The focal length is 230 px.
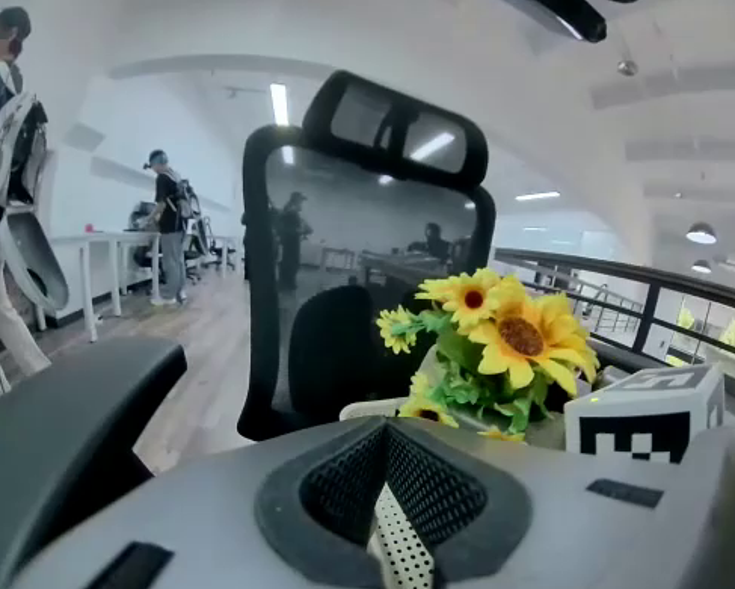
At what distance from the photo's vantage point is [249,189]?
32.4 centimetres

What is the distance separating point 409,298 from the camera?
0.40 m

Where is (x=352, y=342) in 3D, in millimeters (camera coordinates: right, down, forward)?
(-25, 77, 366)

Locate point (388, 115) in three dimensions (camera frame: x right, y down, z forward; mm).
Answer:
(36, -349, 380)

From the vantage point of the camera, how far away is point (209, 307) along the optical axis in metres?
2.20

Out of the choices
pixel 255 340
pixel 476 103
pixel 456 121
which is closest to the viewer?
pixel 255 340

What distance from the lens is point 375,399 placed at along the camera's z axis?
38.4 cm

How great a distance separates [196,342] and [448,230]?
1.83 metres

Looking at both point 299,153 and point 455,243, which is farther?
point 455,243

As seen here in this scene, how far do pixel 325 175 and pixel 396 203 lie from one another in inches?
5.42

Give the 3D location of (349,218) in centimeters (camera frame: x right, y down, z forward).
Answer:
(-3.2, -13.0, 38.0)

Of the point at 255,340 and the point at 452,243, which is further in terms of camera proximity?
the point at 452,243

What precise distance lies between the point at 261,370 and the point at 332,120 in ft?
1.40

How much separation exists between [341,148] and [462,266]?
32.8 centimetres

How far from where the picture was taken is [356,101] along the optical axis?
0.35 m

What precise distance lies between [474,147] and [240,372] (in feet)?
5.02

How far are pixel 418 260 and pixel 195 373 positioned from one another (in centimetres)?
142.3

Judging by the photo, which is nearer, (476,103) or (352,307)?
(352,307)

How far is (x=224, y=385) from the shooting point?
1.10 meters

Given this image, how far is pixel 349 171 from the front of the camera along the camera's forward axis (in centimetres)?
38.5

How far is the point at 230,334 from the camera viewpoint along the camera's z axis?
1.72m

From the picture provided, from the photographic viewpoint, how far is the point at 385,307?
38.9 cm

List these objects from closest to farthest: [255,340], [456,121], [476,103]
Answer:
[255,340], [456,121], [476,103]
